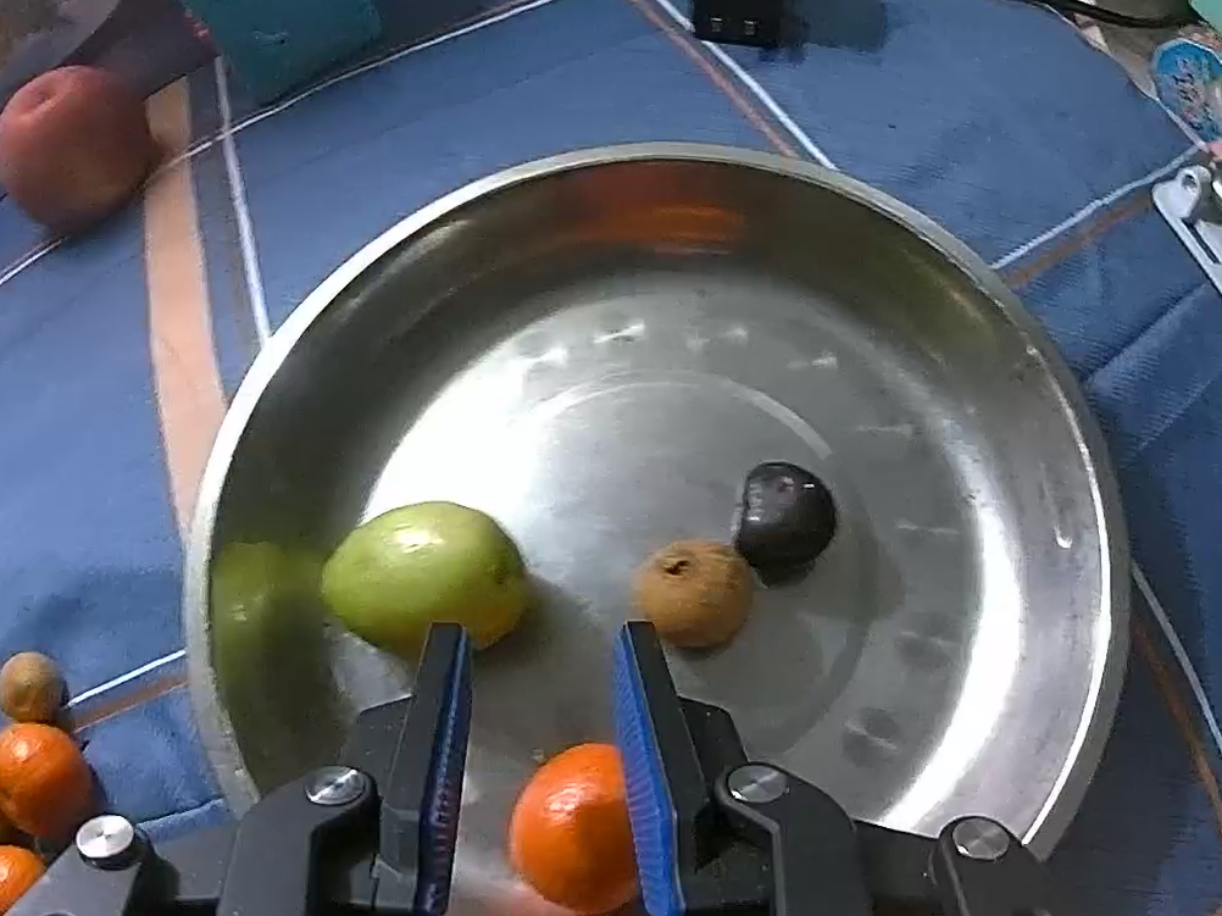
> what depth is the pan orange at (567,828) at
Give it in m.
approximately 0.136m
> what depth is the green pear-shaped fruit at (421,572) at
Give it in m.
approximately 0.163m
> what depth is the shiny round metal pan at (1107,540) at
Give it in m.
approximately 0.136m
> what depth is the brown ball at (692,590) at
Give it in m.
approximately 0.163m
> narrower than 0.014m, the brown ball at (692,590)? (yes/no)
no
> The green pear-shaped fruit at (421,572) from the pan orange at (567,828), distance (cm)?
approximately 6.4cm
